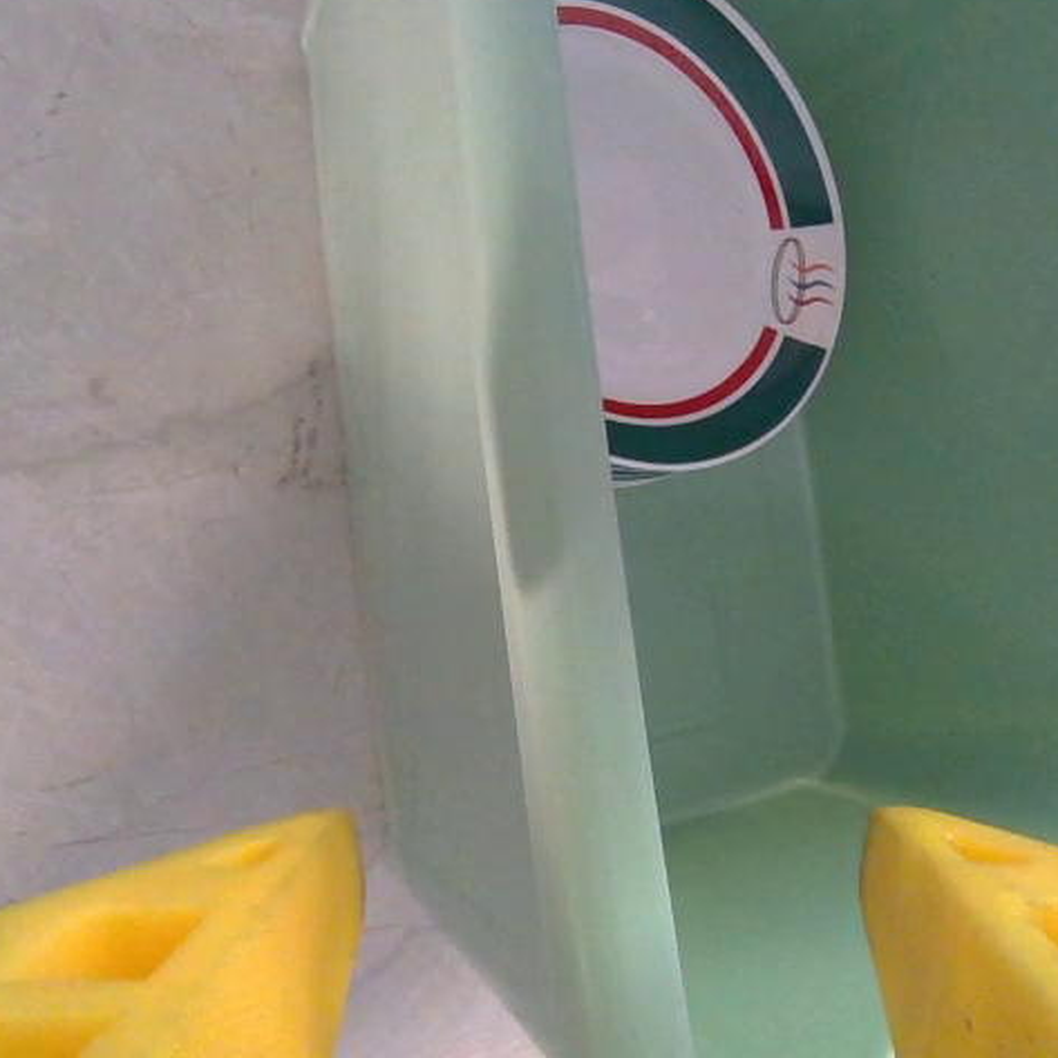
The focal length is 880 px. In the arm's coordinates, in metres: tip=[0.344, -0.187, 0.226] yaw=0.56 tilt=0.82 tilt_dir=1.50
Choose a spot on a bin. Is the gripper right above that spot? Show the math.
Bin: pixel (1016, 589)
Spot straight below the gripper: (527, 830)
Error right in the image ≈ 0.239 m
Error up in the image ≈ 0.048 m
Image right, in the arm's axes = (cos(yaw), sin(yaw)) = (cos(0.56), sin(0.56)) = (0.847, 0.531)
Image up, in the arm's axes = (-sin(yaw), cos(yaw)) = (-0.531, 0.847)
Move = error right × image right + error up × image up = 0.239 × (0.847, 0.531) + 0.048 × (-0.531, 0.847) = (0.177, 0.168) m
New position = tip + move = (0.344, -0.187) + (0.177, 0.168) = (0.521, -0.019) m
Length of the move = √(0.177² + 0.168²) = 0.244 m
Lined up (within 0.02 m)? 0.244 ≥ 0.02, so no
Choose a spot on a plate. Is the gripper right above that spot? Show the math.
Plate: pixel (714, 242)
Spot straight below the gripper: (527, 830)
Error right in the image ≈ 0.146 m
Error up in the image ≈ 0.180 m
Image right, in the arm's axes = (cos(yaw), sin(yaw)) = (cos(0.56), sin(0.56)) = (0.847, 0.531)
Image up, in the arm's axes = (-sin(yaw), cos(yaw)) = (-0.531, 0.847)
Move = error right × image right + error up × image up = 0.146 × (0.847, 0.531) + 0.180 × (-0.531, 0.847) = (0.028, 0.230) m
New position = tip + move = (0.344, -0.187) + (0.028, 0.230) = (0.372, 0.043) m
Length of the move = √(0.028² + 0.230²) = 0.232 m
Lined up (within 0.02 m)? 0.232 ≥ 0.02, so no
